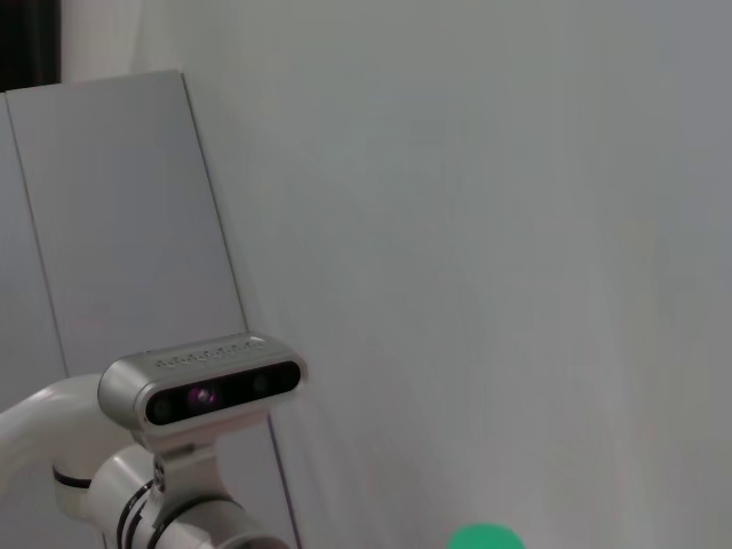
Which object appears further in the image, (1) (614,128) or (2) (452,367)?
(2) (452,367)

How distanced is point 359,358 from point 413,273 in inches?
7.52

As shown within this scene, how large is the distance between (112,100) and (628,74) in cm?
93.8

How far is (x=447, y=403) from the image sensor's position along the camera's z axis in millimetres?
771

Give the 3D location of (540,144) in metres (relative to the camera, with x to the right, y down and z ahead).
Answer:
(0.141, -0.112, 0.589)

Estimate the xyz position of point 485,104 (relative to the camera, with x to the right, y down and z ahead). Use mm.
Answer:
(102, -157, 636)

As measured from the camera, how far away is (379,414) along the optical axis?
2.973 feet

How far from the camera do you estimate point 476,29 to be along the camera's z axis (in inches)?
24.56

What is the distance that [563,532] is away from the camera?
0.661 m

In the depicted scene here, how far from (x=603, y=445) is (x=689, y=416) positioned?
101 millimetres

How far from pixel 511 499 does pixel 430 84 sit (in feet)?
1.407

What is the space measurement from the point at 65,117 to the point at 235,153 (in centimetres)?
27.7

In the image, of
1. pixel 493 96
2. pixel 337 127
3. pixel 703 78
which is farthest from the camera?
pixel 337 127

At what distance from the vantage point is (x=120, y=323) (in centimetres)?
113.6

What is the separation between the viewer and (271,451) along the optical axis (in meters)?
1.184

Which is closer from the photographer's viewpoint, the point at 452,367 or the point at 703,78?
the point at 703,78

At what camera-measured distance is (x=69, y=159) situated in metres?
1.138

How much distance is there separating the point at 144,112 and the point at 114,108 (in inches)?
1.88

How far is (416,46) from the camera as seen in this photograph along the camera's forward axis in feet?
2.303

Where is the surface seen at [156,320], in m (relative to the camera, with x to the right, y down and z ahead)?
(-0.363, 0.075, 1.161)

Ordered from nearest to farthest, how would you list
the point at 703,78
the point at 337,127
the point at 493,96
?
the point at 703,78
the point at 493,96
the point at 337,127

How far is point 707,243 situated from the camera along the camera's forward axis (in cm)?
47.2

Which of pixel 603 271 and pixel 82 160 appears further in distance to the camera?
pixel 82 160
